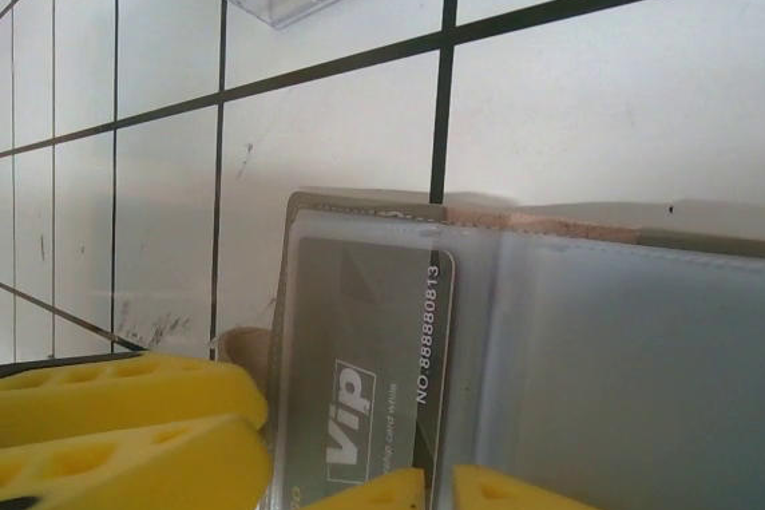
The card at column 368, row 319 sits 4.3 cm from the gripper's fingertips.
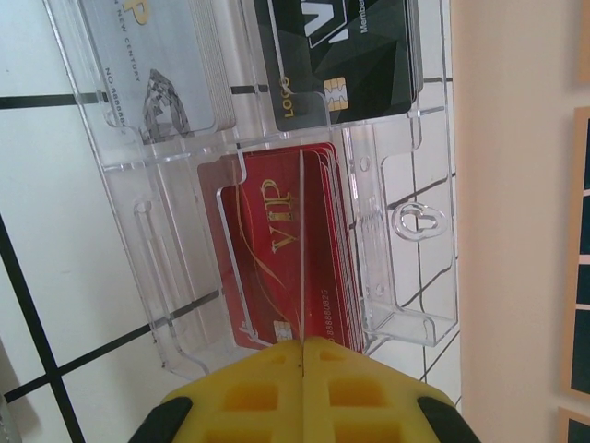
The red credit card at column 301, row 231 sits 5.0 cm from the gripper's fingertips.
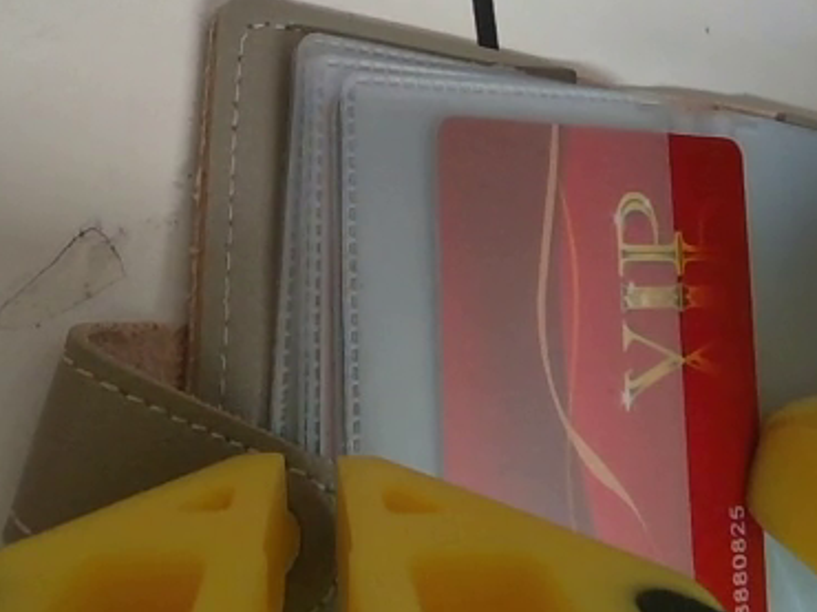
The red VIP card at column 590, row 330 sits 4.5 cm from the gripper's fingertips.
